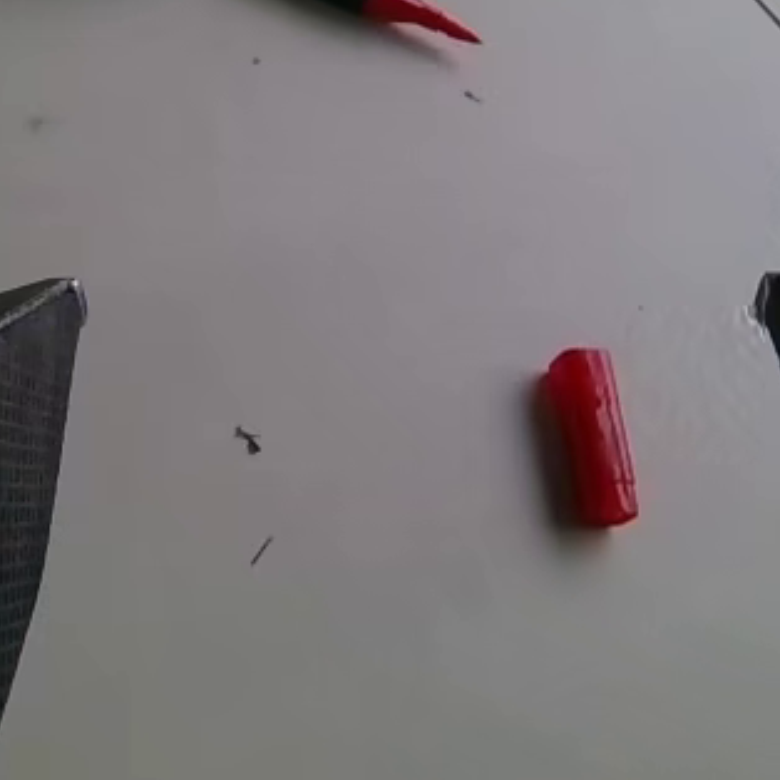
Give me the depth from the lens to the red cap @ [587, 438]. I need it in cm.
Looks like 17.6cm.

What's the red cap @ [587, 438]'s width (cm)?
Looks like 1.2cm.

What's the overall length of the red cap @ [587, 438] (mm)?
I make the red cap @ [587, 438] about 34mm.

